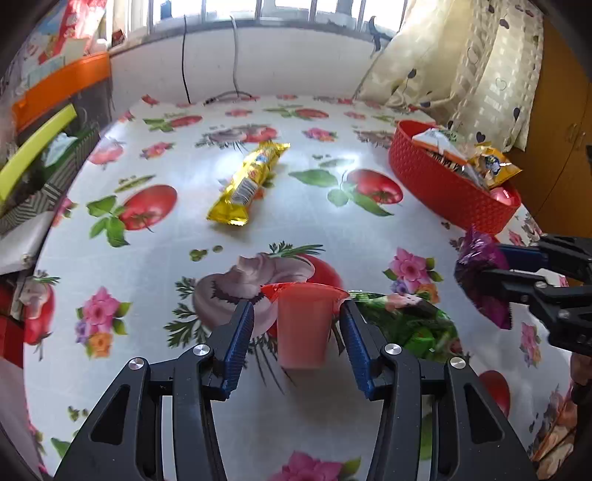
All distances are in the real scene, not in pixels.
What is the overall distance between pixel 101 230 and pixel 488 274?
12.54 inches

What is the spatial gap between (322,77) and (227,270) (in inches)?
24.15

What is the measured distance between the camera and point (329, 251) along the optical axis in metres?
0.173

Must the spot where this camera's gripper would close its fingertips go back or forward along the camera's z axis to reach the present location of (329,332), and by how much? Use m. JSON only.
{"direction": "back", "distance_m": 0.023}

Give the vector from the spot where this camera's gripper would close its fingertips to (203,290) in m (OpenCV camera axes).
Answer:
(-0.060, -0.007, 0.012)

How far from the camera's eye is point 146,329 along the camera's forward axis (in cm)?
11.9

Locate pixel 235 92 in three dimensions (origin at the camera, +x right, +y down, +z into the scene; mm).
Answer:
(-157, -418, 490)

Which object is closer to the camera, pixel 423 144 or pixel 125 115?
pixel 423 144

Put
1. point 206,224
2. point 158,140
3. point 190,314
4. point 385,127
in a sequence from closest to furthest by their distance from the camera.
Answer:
point 190,314, point 206,224, point 158,140, point 385,127

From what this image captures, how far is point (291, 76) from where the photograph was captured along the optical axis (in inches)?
19.15

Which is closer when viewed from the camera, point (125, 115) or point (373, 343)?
point (373, 343)

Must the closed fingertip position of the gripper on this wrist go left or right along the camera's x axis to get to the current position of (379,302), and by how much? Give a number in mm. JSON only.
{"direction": "right", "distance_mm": 46}

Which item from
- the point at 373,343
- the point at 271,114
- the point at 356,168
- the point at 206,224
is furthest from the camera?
the point at 271,114

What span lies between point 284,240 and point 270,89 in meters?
0.540

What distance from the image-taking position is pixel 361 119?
410 mm

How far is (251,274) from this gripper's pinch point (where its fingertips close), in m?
0.041

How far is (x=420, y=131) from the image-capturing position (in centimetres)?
29.7

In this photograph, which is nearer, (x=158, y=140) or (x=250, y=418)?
(x=250, y=418)

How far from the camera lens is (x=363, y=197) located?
0.730ft

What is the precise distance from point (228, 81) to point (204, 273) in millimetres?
561

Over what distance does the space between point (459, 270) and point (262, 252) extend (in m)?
0.138

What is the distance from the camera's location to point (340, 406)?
0.343 feet

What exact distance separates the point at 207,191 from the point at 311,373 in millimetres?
182

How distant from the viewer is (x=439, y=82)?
1.494 ft

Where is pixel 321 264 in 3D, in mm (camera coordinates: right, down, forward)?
(20, 12, 165)

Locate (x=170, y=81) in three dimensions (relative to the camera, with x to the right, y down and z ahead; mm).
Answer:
(-322, -434, 407)

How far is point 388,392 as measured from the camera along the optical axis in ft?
0.205
